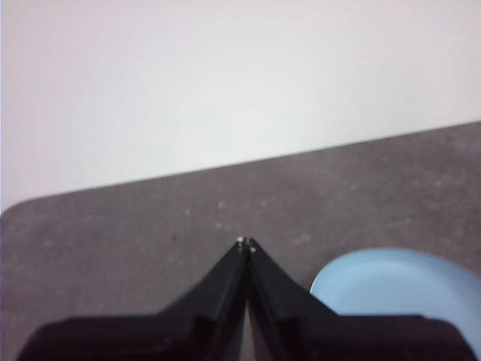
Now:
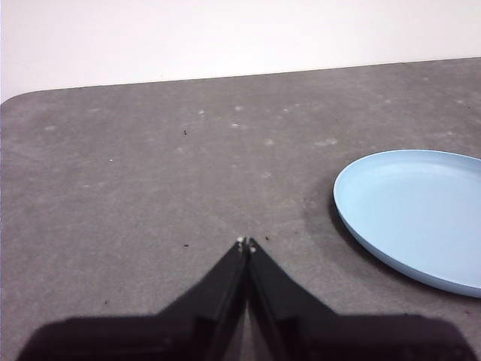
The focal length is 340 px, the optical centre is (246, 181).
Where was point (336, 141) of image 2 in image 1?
[310, 236]
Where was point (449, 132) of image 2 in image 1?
[407, 220]
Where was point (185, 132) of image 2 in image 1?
[174, 237]
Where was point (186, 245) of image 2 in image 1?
out of view
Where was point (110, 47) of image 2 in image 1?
[100, 154]
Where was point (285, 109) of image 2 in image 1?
[262, 203]
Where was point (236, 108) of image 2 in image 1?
[219, 205]
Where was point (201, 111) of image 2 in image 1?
[188, 211]
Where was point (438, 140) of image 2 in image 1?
[398, 229]
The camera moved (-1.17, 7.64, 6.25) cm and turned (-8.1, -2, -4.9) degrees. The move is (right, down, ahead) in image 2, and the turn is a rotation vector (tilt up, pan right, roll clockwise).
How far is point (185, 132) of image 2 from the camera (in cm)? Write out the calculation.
In image 1: (174, 237)
Lens distortion: small
With the camera's turn undone = (174, 237) rotated by (8.1, 2, 4.9) degrees = (185, 183)
Disparity in y = 183 - 132 = 51 px
Pixels from centre = 183 - 181 = 2 px
Depth = (focal length * move down - pixels from centre * move ahead) / disparity = (340 * 7.64 - 2 * 6.25) / 51 = (2597.6 - 12.5) / 51 = 2585.1 / 51 = 50.7 cm
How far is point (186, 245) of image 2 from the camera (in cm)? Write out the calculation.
In image 1: out of view, so can't triangulate
Depth ≈ 30.5 cm
